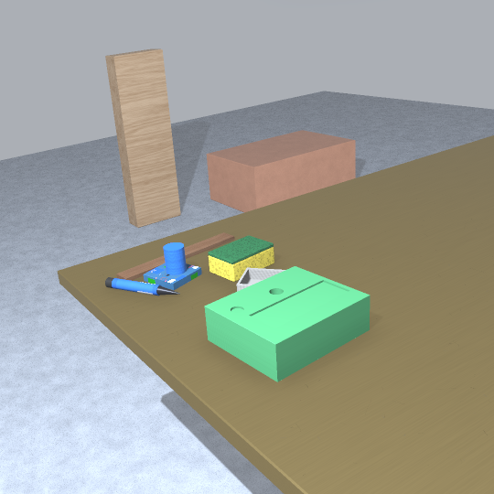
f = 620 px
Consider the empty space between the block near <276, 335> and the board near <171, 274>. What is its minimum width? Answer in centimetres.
About 17.2 cm.
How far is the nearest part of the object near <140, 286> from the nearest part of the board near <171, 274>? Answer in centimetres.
About 1.7 cm.
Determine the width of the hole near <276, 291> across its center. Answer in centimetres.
About 2.1 cm.
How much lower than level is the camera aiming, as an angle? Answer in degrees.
About 23 deg.
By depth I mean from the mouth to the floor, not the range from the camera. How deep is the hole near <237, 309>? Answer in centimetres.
About 0.3 cm.
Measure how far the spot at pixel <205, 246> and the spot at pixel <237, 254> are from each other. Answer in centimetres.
About 14.5 cm.
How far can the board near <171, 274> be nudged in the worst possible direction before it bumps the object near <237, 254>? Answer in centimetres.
About 1.5 cm.
